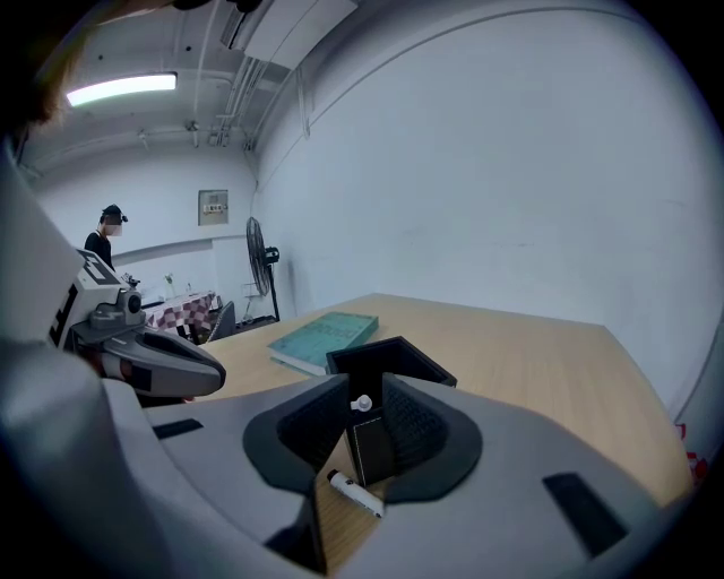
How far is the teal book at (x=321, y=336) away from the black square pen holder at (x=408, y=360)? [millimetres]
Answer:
257 mm.
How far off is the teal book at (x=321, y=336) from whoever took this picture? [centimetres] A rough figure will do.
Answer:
38 cm.
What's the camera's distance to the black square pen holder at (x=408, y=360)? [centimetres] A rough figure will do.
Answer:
17 cm.
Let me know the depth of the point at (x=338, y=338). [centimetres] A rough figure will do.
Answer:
37 cm.
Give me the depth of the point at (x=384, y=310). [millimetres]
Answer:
634 mm.
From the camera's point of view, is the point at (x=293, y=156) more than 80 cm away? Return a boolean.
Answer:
True
